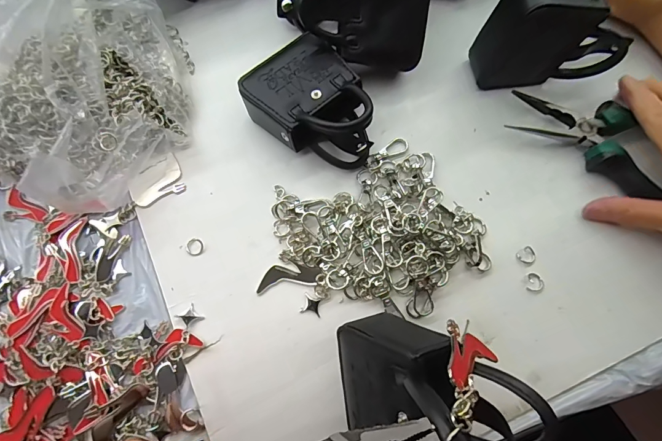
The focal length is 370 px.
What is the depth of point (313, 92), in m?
0.252
